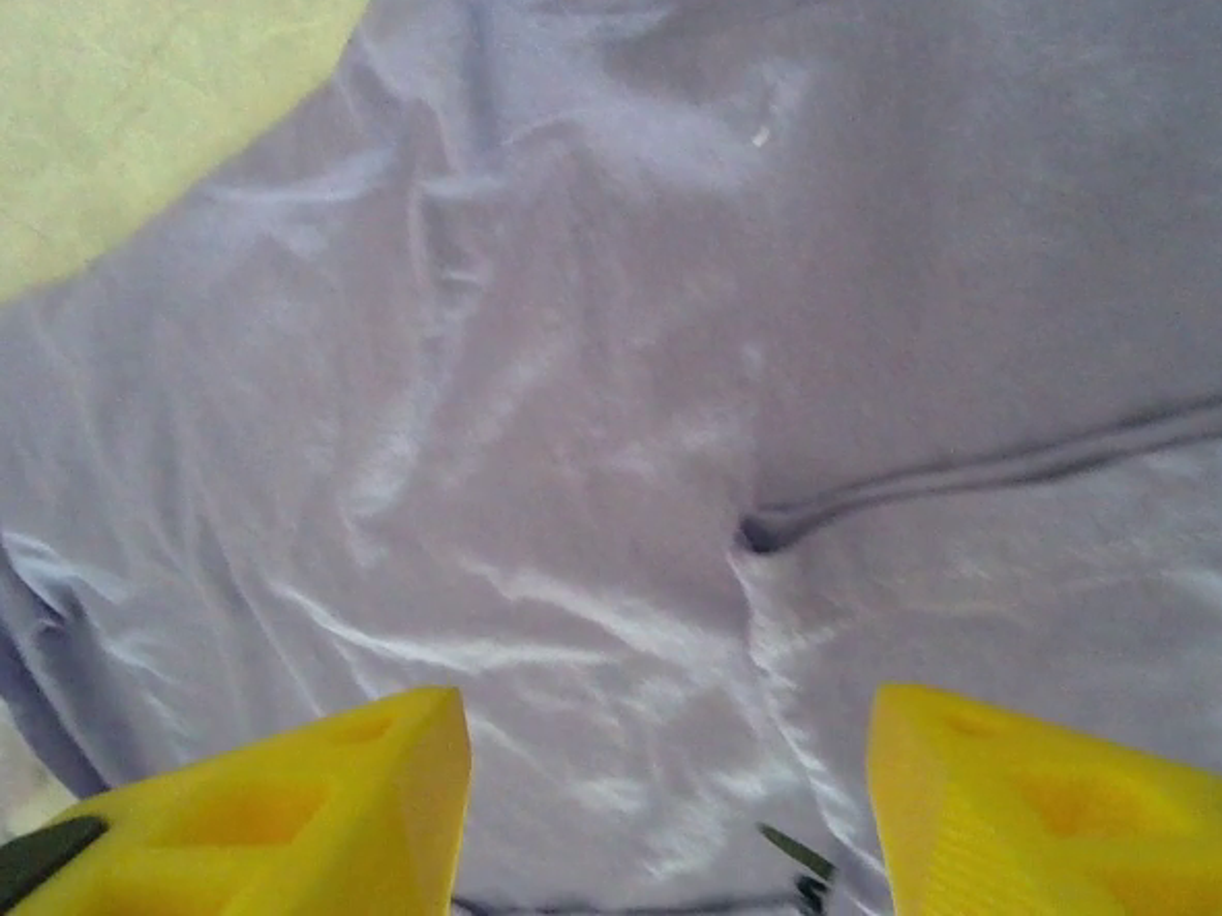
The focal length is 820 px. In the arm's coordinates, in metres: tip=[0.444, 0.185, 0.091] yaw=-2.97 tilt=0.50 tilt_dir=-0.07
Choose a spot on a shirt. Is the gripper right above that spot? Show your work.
Shirt: at (828, 296)
Spot straight below the gripper: (847, 486)
Gap right in the picture ≈ -0.006 m
Gap up in the picture ≈ 0.037 m
Picture right, in the arm's axes = (cos(yaw), sin(yaw)) = (cos(-2.97), sin(-2.97)) = (-0.985, -0.171)
Picture up, in the arm's axes = (-sin(yaw), cos(yaw)) = (0.171, -0.985)
Move = gap right * picture right + gap up * picture up = -0.006 * (-0.985, -0.171) + 0.037 * (0.171, -0.985) = (0.012, -0.035) m
Goal = tip + move = (0.444, 0.185) + (0.012, -0.035) = (0.456, 0.150) m
Distance to move = sqrt(0.012^2 + (-0.035)^2) = 0.037 m
Lined up (within 0.02 m)? 0.037 >= 0.02, so no
